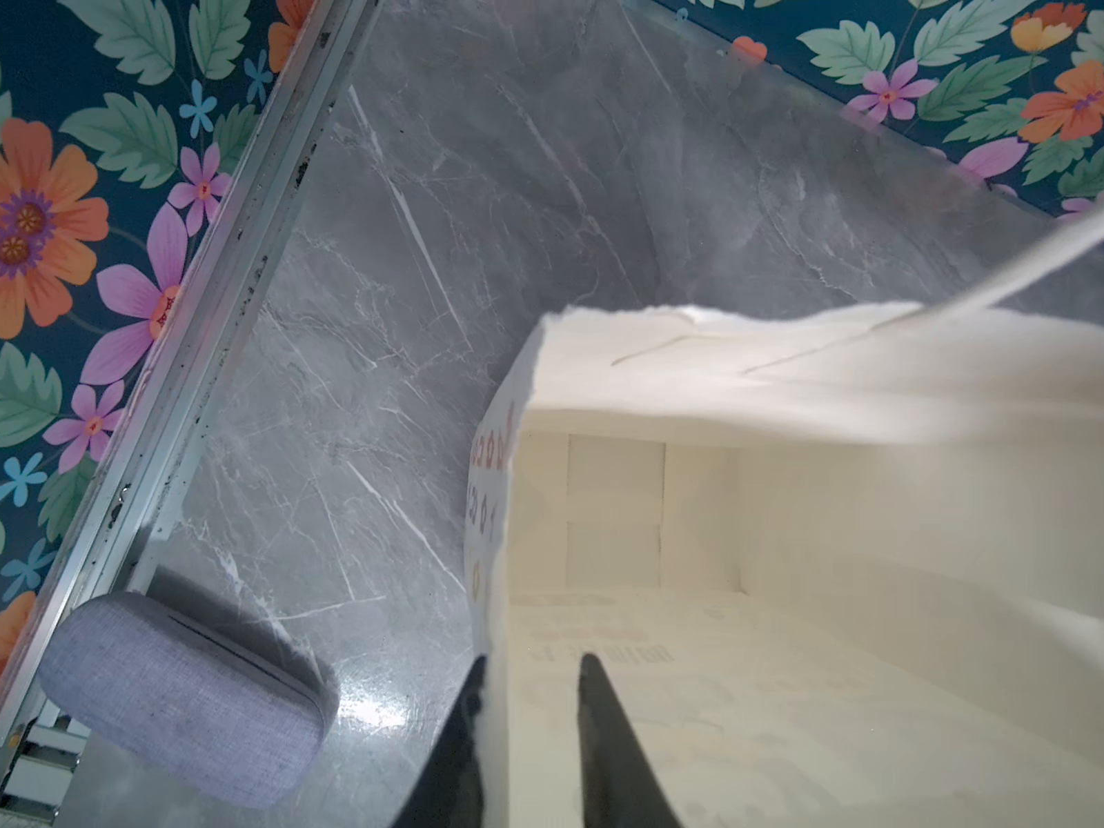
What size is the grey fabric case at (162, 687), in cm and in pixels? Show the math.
Actual size ≈ 15.7 cm
Edge pixels: (56, 630), (307, 765)
Apparent size = √((307 - 56)² + (765 - 630)²) = 285 px
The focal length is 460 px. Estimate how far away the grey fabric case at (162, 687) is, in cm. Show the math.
Depth = focal length · actual size / apparent size = 460 · 15.7 / 285 = 25.3 cm
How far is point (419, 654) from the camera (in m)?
0.317
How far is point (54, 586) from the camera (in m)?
0.325
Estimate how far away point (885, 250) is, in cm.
41.1
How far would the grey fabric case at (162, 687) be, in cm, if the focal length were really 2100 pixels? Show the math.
Depth = focal length · actual size / apparent size = 2100 · 15.7 / 285 = 115.7 cm
